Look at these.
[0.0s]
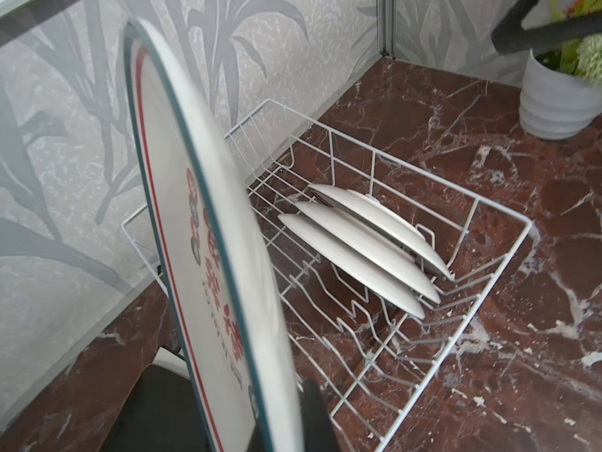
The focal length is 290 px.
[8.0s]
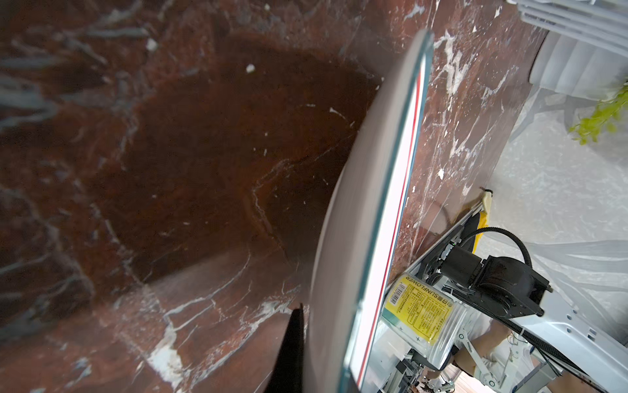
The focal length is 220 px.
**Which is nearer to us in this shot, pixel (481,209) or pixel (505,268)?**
pixel (505,268)

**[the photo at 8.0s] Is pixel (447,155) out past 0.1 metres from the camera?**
yes

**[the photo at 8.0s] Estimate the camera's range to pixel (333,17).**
0.098 metres

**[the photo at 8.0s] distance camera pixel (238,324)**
0.133 metres

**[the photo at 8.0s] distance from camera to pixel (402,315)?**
0.304 metres

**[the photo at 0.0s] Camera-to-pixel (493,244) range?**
0.429 metres

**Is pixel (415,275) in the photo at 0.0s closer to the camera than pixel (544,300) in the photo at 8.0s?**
yes

